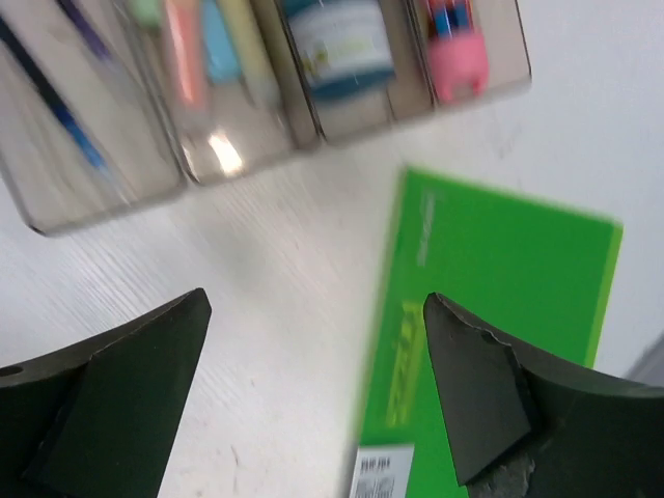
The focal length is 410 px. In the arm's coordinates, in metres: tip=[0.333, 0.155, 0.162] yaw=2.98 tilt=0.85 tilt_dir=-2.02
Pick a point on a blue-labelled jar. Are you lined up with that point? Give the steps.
Blue-labelled jar: pixel (337, 42)
Where the gripper would land if lowered vertically: (261, 262)
Gap right in the image ≈ 0.034 m
Gap up in the image ≈ 0.128 m
Image right, in the arm's axes = (cos(yaw), sin(yaw)) = (cos(2.98), sin(2.98)) = (-0.987, 0.161)
Image up, in the arm's axes = (-sin(yaw), cos(yaw)) = (-0.161, -0.987)
Move = gap right × image right + gap up × image up = 0.034 × (-0.987, 0.161) + 0.128 × (-0.161, -0.987) = (-0.054, -0.121) m
Goal = tip + move = (0.333, 0.155) + (-0.054, -0.121) = (0.279, 0.034) m
Length of the move = √((-0.054)² + (-0.121)²) = 0.133 m
Lined up (within 0.02 m)? 0.133 ≥ 0.02, so no
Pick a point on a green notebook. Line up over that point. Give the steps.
Green notebook: pixel (498, 281)
Where the gripper would land if lowered vertically: (261, 262)
Gap right in the image ≈ 0.197 m
Gap up in the image ≈ -0.021 m
Image right, in the arm's axes = (cos(yaw), sin(yaw)) = (cos(2.98), sin(2.98)) = (-0.987, 0.161)
Image up, in the arm's axes = (-sin(yaw), cos(yaw)) = (-0.161, -0.987)
Move = gap right × image right + gap up × image up = 0.197 × (-0.987, 0.161) + (-0.021) × (-0.161, -0.987) = (-0.191, 0.052) m
Goal = tip + move = (0.333, 0.155) + (-0.191, 0.052) = (0.142, 0.207) m
Length of the move = √((-0.191)² + 0.052²) = 0.198 m
Lined up to begin with (within 0.02 m)? 0.198 ≥ 0.02, so no
